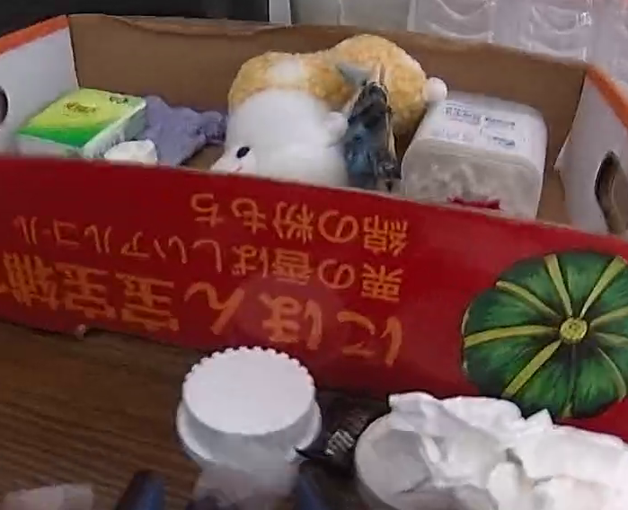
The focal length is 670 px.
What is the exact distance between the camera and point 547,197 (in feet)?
1.104

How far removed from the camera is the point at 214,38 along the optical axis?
0.376 metres

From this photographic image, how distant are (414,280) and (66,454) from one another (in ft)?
0.352

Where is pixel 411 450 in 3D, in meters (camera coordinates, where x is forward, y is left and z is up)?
(0.142, -0.022, -0.042)

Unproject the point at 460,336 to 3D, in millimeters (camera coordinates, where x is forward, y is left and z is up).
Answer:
(180, -40, -22)

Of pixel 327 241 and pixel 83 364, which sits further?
pixel 83 364

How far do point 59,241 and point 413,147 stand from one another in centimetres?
15.7

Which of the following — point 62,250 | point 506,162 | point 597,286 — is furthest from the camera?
point 506,162

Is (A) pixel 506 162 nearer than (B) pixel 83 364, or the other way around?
(B) pixel 83 364

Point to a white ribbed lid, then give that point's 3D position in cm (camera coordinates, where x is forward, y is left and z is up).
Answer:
(246, 412), at (17.2, 1.7, -4.1)

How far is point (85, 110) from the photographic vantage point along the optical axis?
0.348m

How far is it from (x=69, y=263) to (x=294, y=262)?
7.3cm

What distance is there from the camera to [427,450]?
13.9 centimetres

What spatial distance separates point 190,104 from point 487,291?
0.276m

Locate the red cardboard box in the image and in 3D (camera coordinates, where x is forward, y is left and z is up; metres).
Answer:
(228, 259), at (0.184, 0.024, -0.001)

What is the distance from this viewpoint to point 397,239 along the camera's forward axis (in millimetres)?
169

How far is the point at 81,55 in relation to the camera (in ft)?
1.307

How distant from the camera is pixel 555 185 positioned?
35.0 cm

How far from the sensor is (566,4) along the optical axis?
0.375m
